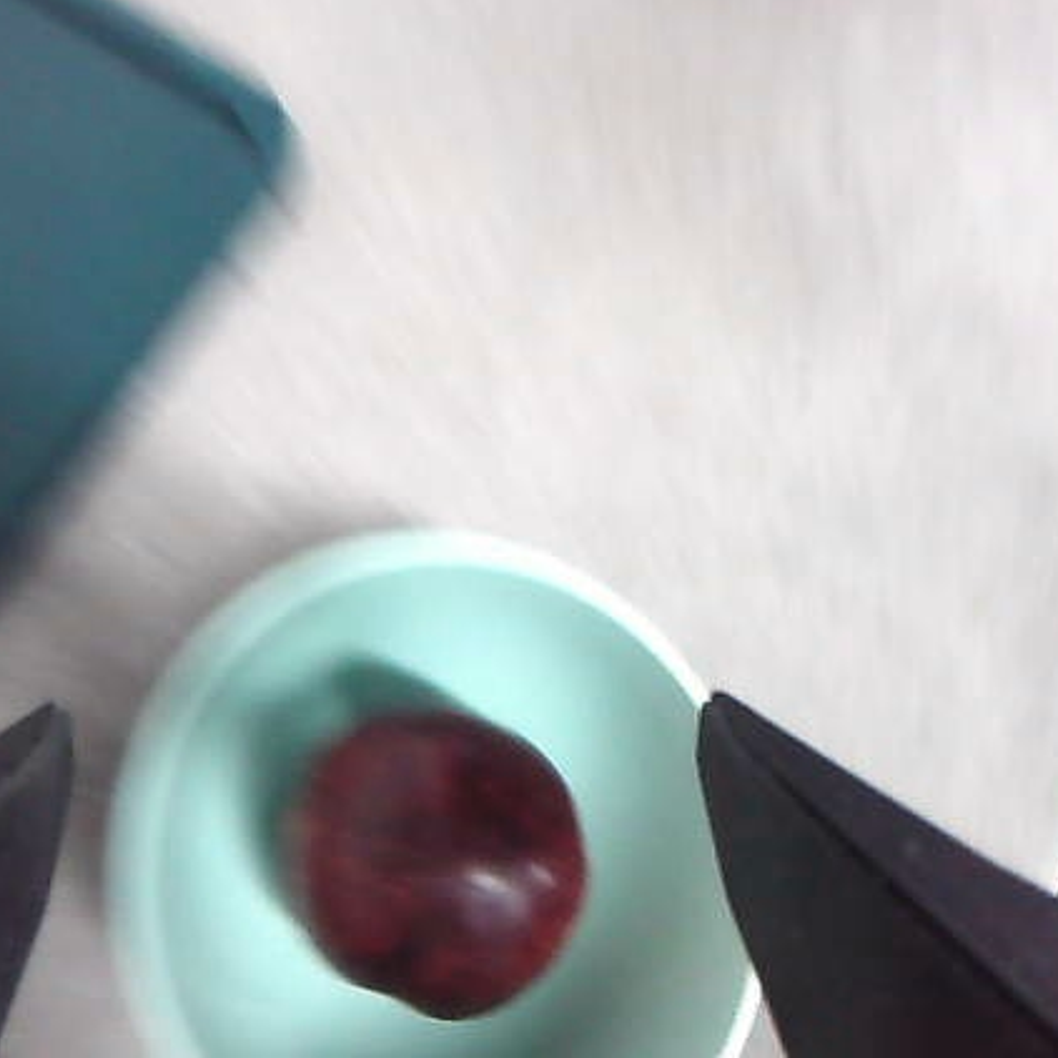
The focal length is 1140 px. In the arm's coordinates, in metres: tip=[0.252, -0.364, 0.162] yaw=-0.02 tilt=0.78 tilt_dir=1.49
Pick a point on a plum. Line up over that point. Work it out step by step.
Plum: pixel (442, 863)
Where the gripper would land: (365, 825)
Error right in the picture ~ 0.014 m
Error up in the picture ~ -0.007 m
Picture right, in the arm's axes = (cos(yaw), sin(yaw)) = (cos(-0.02), sin(-0.02)) = (1.000, -0.020)
Picture up, in the arm's axes = (-sin(yaw), cos(yaw)) = (0.020, 1.000)
Move = error right * picture right + error up * picture up = 0.014 * (1.000, -0.020) + (-0.007) * (0.020, 1.000) = (0.014, -0.007) m
Goal = tip + move = (0.252, -0.364) + (0.014, -0.007) = (0.266, -0.371) m
Distance to move = sqrt(0.014**2 + (-0.007)**2) = 0.016 m
Lined up already (within 0.02 m)? 0.016 < 0.02, so yes
